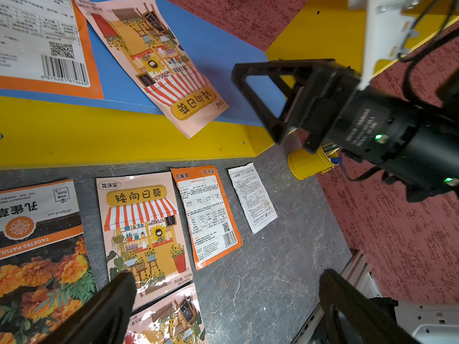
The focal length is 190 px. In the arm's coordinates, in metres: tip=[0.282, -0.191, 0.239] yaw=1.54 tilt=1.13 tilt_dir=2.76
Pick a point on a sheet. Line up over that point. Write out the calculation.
Sheet: at (128, 23)
Going straight down, the gripper lands at: (124, 290)
Offset right in the image ≈ -0.093 m (as if seen from straight overhead; perspective puts the point's pixel right of the landing spot)
Offset up in the image ≈ 0.257 m
Image right, in the arm's axes = (cos(yaw), sin(yaw)) = (cos(1.54), sin(1.54)) = (0.031, 1.000)
Image up, in the arm's axes = (-sin(yaw), cos(yaw)) = (-1.000, 0.031)
Move = offset right * image right + offset up * image up = -0.093 * (0.031, 1.000) + 0.257 * (-1.000, 0.031) = (-0.260, -0.085) m
New position = tip + move = (0.282, -0.191) + (-0.260, -0.085) = (0.022, -0.276) m
Distance to move = sqrt((-0.260)^2 + (-0.085)^2) = 0.274 m
Lined up before the move (within 0.02 m)? 0.274 >= 0.02, so no
